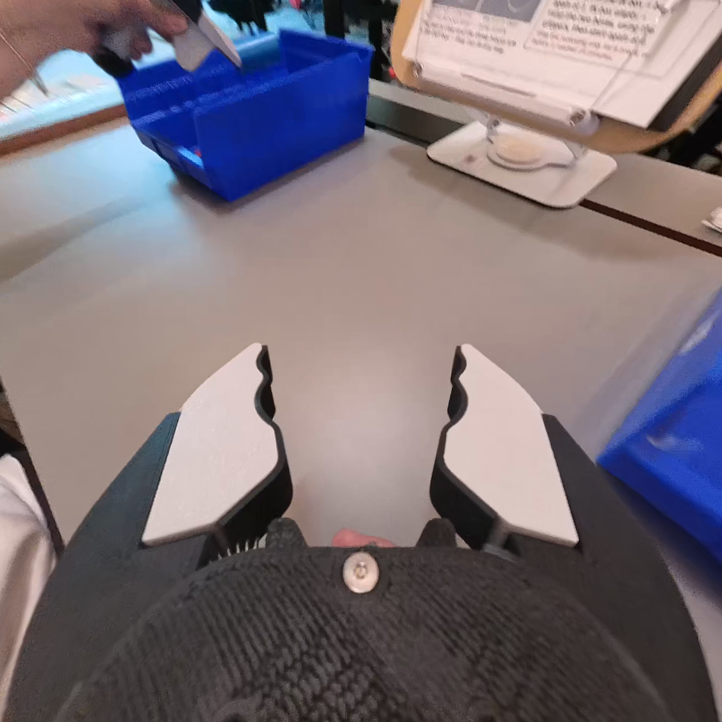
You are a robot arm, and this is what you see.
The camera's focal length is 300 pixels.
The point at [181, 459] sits 73 millimeters from the camera.
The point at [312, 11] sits 4004 millimeters from the camera.
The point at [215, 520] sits 61 millimeters from the camera.
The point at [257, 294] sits 313 millimeters from the camera.
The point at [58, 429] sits 239 millimeters from the camera.
